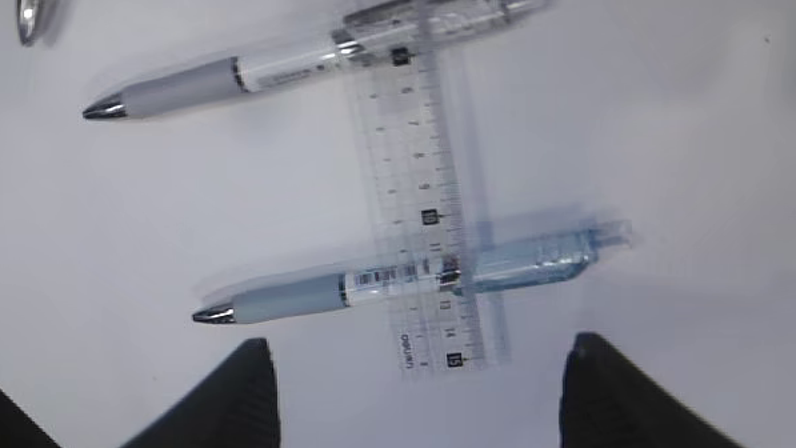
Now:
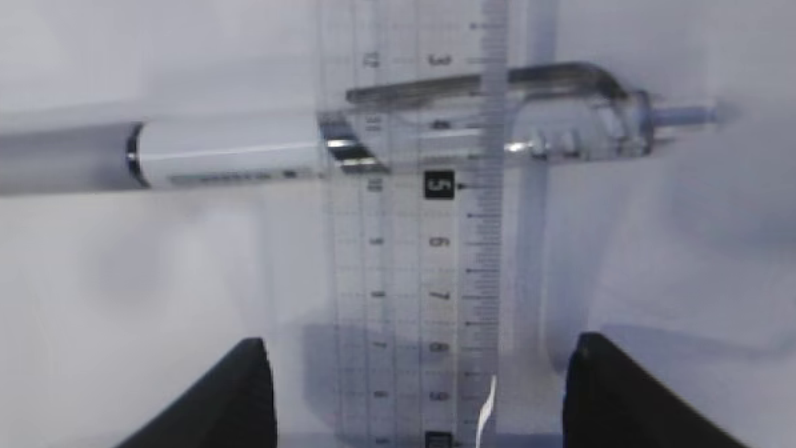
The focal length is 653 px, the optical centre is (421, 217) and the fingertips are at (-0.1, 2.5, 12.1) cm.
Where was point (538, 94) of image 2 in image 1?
out of view
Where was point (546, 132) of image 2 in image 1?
[451, 18]
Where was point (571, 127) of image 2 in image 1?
[463, 12]
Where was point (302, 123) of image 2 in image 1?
[323, 38]
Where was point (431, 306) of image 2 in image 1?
[409, 130]
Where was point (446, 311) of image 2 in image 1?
[418, 132]
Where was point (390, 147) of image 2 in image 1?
[371, 40]
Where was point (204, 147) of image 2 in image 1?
[274, 59]
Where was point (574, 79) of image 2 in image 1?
out of view
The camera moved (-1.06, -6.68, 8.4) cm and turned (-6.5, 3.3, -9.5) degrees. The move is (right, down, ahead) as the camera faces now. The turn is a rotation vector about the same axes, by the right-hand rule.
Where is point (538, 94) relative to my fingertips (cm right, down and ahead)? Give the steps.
Same point in image 1: out of view, so can't triangulate
Depth by eye ~ 10.4 cm
Right of the camera = (x - centre x) * depth / focal length = (538 - 421) * 10.4 / 653 = 1.9 cm
Down from the camera = (y - centre y) * depth / focal length = (94 - 217) * 10.4 / 653 = -2.0 cm
Offset = (right, down, depth) - fingertips = (1.9, -2.0, 10.4) - (-0.1, 2.5, 12.1) = (2.0, -4.5, -1.7) cm
Would closing now pinch that exact spot? no
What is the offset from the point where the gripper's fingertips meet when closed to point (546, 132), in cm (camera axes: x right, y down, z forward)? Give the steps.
Same point in image 1: (451, 18)
Lens distortion: small
With the camera's turn undone = (451, 18) rotated by (6.5, -3.3, 9.5) degrees = (454, -60)
Parallax in y = -60 - 132 = -192 px
Pixels from centre = -60 - 217 = -277 px
Depth = (focal length * move down - pixels from centre * move ahead) / parallax = (653 * (-6.68) - (-277) * 8.4) / (-192) = (-4362.04 - (-2326.8)) / (-192) = -2035.24 / (-192) = 10.6 cm
Right of the camera = (x - centre x) * depth / focal length = (546 - 421) * 10.6 / 653 = 2.0 cm
Down from the camera = (y - centre y) * depth / focal length = (132 - 217) * 10.6 / 653 = -1.4 cm
Offset = (right, down, depth) - fingertips = (2.0, -1.4, 10.6) - (-0.1, 2.5, 12.1) = (2.1, -3.9, -1.5) cm
Would closing now pinch that exact spot? no
